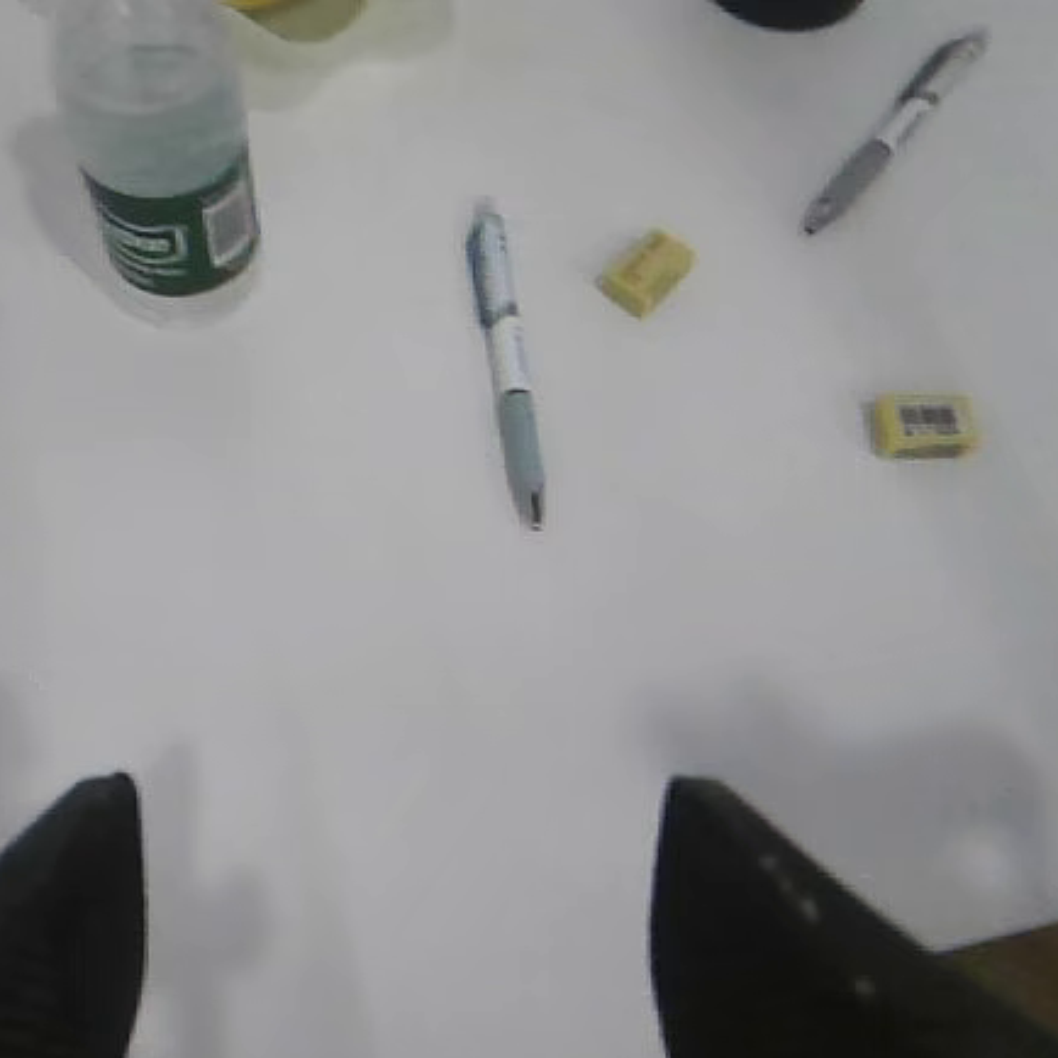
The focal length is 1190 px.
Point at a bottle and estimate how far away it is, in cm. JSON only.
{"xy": [149, 86], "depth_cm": 36.4}
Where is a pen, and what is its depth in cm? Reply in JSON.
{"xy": [491, 242], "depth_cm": 46.5}
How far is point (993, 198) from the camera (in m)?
0.49
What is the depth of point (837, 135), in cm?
50.2
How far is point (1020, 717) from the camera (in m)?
0.40
